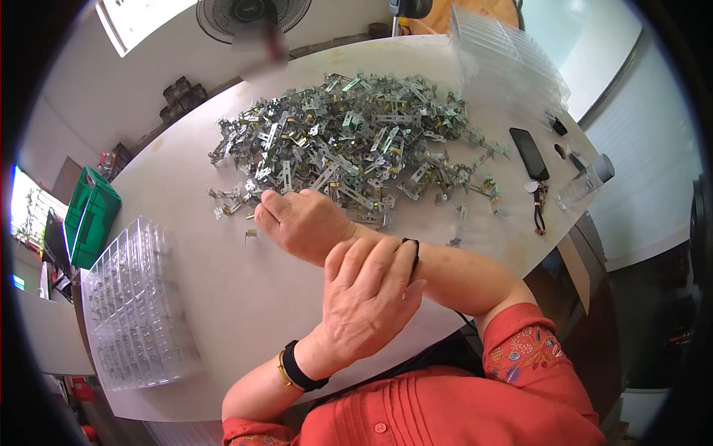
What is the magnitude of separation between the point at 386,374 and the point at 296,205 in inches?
12.03

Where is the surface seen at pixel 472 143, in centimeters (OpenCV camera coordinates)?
(27.2, -21.4, 47.8)

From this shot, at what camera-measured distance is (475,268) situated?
0.255 m

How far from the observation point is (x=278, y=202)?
0.254 m

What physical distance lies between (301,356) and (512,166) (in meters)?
0.590

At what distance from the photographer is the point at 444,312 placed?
0.357m

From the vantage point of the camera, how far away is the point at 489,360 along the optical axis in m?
0.210

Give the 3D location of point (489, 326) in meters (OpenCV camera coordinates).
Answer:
(0.162, 0.120, 0.237)

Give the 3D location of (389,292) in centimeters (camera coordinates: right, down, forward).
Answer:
(2.6, 5.7, 20.6)

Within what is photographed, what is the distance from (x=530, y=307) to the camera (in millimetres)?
213

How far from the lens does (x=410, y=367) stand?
33.1 centimetres

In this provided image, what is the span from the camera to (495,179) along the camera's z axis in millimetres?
453

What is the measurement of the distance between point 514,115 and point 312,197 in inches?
25.19

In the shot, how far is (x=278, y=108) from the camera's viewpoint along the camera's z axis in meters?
0.466

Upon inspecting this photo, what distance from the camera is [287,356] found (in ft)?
0.799

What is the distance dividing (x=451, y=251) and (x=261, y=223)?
0.234 meters

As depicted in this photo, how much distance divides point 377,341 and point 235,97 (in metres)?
0.768

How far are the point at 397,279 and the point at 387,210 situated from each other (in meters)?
0.197
